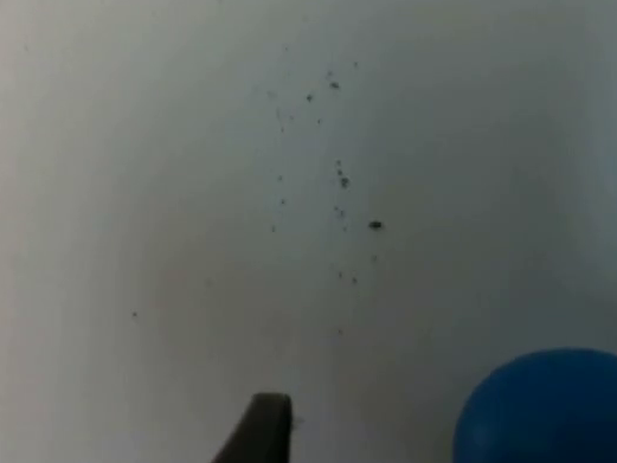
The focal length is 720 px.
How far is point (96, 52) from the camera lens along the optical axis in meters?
0.159

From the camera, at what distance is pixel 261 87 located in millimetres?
155

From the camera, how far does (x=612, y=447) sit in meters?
0.116

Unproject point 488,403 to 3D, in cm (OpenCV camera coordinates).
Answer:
(3.1, 3.0, 12.5)

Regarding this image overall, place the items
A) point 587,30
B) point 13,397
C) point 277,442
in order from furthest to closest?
point 13,397 > point 587,30 > point 277,442

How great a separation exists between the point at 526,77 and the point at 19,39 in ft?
0.355

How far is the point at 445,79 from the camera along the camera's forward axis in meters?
0.149

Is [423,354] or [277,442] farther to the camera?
[423,354]

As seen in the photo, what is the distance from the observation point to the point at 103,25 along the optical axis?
0.520ft

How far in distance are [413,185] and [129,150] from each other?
0.062 meters

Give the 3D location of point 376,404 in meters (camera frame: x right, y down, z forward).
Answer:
(0.015, 0.038, 0.155)

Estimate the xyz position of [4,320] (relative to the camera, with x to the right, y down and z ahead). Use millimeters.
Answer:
(-69, 20, 166)

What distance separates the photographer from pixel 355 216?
15.3 cm

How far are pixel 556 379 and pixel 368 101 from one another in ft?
0.220

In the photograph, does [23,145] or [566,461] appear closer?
[566,461]

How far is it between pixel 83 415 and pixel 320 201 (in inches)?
2.87

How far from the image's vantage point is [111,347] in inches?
6.41

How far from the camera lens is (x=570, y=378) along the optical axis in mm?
121

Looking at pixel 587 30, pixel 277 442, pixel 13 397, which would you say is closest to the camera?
pixel 277 442

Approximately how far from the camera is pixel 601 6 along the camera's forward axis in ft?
0.473

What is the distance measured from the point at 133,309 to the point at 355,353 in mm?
51

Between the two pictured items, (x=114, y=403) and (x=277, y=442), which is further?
(x=114, y=403)

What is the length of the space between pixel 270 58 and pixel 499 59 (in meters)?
0.047
